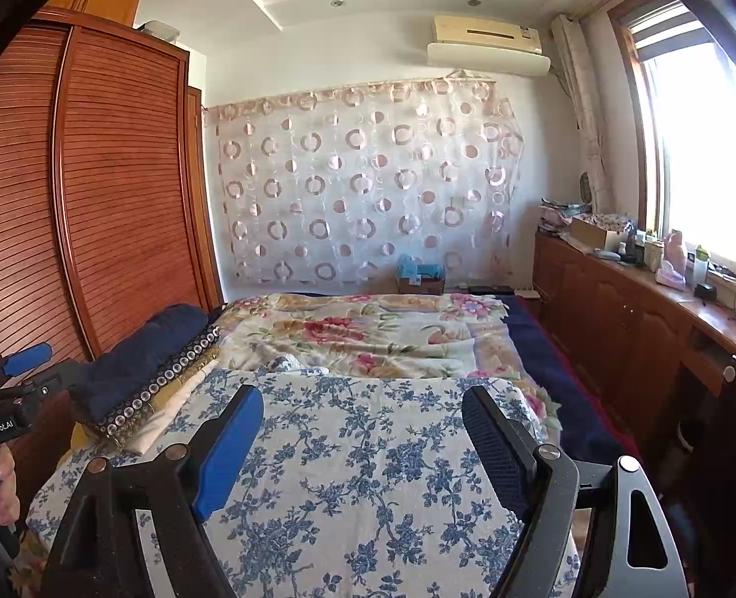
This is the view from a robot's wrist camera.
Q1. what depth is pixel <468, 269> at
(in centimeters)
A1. 210.9cm

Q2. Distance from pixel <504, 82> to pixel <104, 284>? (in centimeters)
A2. 249.5cm

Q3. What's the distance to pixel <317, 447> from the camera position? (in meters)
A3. 0.327m

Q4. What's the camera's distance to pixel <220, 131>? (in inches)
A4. 73.9in

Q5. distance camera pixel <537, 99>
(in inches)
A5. 65.6in

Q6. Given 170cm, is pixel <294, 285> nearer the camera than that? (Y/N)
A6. N

